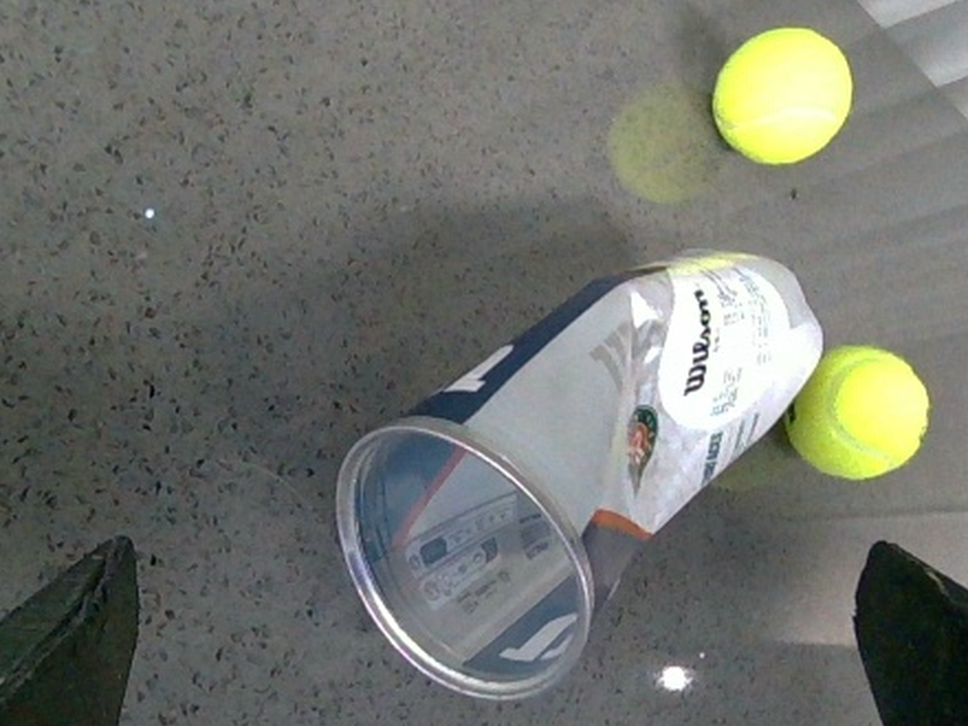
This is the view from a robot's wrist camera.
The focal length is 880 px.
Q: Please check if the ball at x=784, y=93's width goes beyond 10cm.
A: nope
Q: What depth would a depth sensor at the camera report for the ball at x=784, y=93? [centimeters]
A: 43.1
